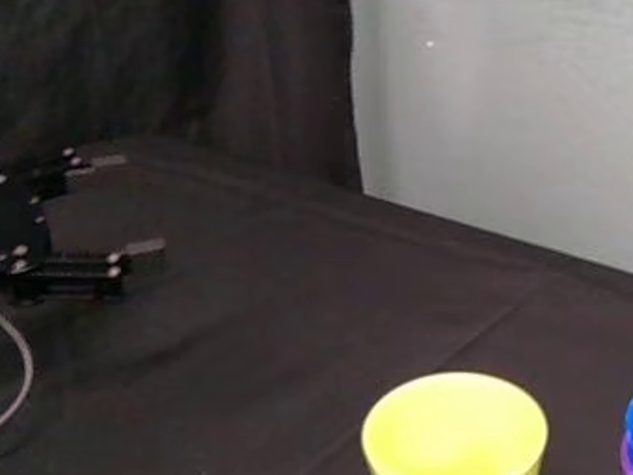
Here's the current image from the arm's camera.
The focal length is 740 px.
Query: distance camera the spot at 228,369
Report lengths in cm.
Result: 44.6
Query: distance camera the spot at 69,122
Report lengths in cm.
Result: 86.7
Query: distance camera the spot at 559,280
Report lengths in cm.
Result: 48.7
